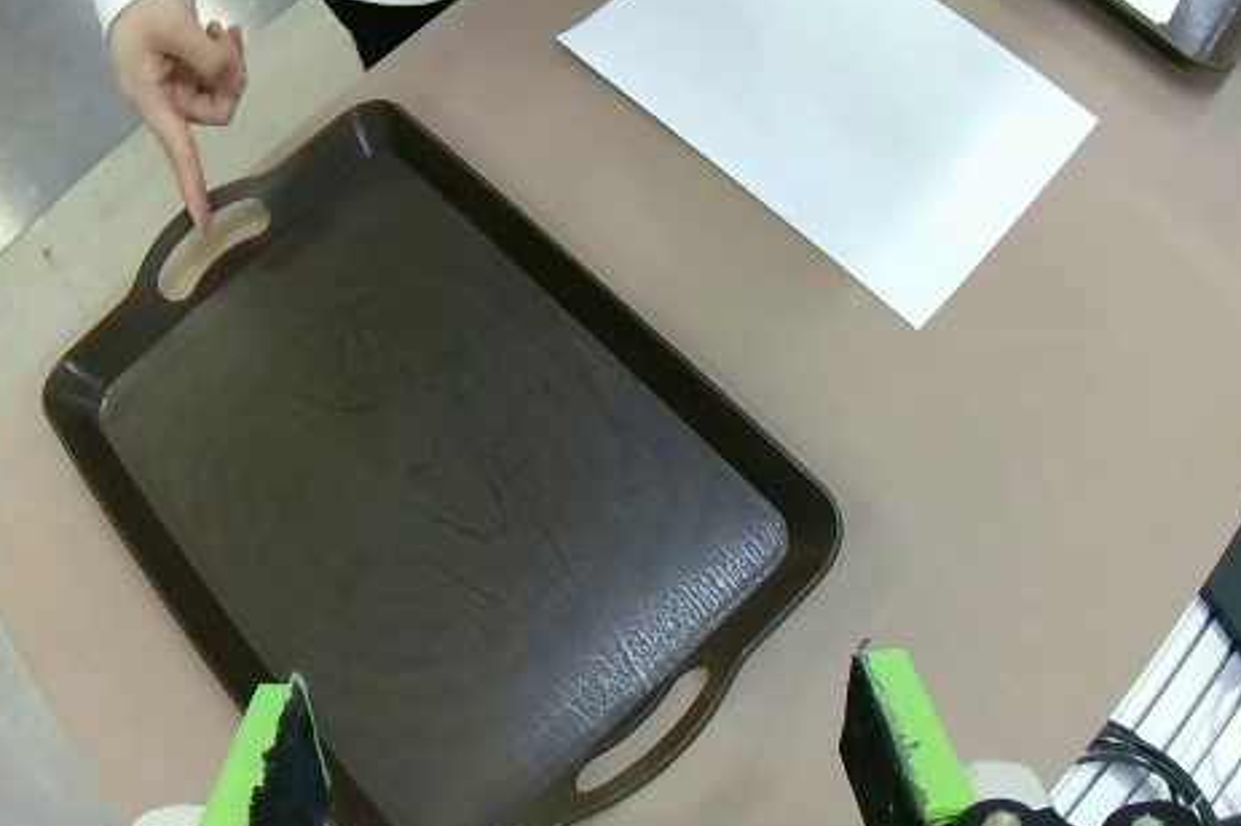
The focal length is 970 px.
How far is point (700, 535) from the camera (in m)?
0.485
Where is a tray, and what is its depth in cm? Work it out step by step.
Location: (406, 467)
Endpoints: (233, 694), (608, 292)
Span in pixels = √((608 - 233)² + (694 - 292)²) = 550 px
Physical span ≈ 29.1 cm
Depth = focal length × physical span / span in pixels = 970 × 29.1 / 550 = 51.3 cm
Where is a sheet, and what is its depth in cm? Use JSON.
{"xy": [853, 103], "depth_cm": 56.7}
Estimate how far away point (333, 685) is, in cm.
48.3
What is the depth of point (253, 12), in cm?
188.0
